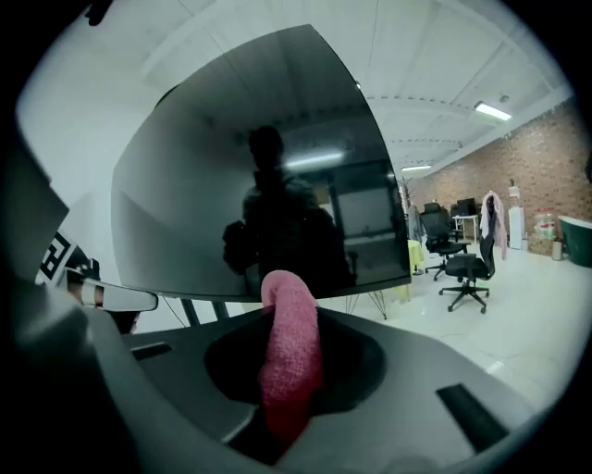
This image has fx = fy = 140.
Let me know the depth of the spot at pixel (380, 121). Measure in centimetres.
189.7 centimetres
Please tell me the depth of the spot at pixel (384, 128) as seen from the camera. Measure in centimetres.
207.2 centimetres
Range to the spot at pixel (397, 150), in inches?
113.9 inches
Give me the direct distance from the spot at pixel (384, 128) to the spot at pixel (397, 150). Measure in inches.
49.6 inches
